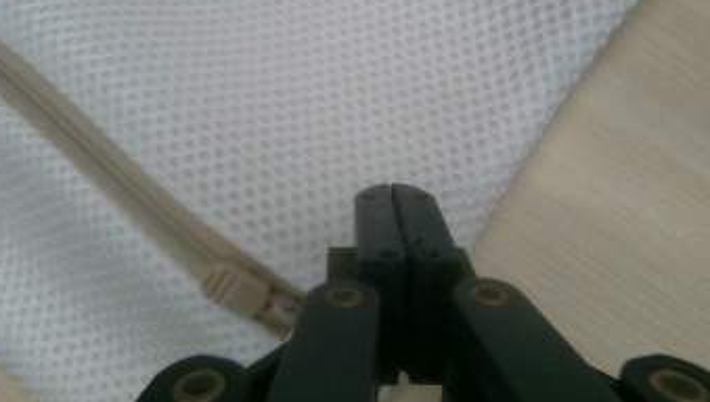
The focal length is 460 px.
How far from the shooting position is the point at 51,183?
148mm

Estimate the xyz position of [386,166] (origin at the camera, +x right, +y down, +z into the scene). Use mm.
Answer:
(9, -10, 133)

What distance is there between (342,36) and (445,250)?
9.2 cm

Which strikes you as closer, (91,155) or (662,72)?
(662,72)

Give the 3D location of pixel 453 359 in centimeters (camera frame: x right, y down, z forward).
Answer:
(1.5, 2.4, 7.1)

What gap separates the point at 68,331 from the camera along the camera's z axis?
144 mm

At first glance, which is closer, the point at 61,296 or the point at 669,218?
the point at 669,218

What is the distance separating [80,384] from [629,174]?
6.85 inches

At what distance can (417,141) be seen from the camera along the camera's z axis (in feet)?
0.438

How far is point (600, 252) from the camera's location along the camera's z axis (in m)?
0.126

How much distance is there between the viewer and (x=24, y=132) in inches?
5.99

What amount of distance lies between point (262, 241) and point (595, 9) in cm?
11.6

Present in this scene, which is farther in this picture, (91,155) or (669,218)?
(91,155)

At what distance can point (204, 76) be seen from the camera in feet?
0.482

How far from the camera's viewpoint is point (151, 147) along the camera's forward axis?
5.64 inches

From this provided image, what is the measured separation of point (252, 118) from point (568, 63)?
0.094 metres

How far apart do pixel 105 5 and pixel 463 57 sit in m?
0.124

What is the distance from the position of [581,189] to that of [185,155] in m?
0.118

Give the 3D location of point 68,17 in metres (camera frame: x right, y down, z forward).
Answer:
(-0.100, -0.064, 0.155)

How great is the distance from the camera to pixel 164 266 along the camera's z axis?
14.0 cm

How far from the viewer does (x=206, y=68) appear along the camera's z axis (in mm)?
147
